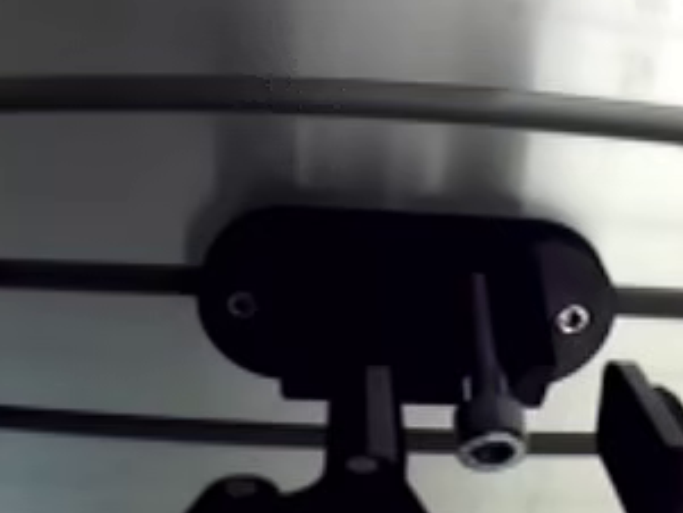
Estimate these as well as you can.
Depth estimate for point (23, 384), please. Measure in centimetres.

Estimated at 23.7 centimetres.

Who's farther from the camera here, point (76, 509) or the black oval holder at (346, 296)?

Point (76, 509) sits farther back.

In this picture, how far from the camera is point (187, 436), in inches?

Roughly 9.7 inches.

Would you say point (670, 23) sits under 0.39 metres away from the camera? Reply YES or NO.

YES

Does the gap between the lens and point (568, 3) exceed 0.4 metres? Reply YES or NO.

NO

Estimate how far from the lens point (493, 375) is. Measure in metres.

Depth: 0.180 metres.

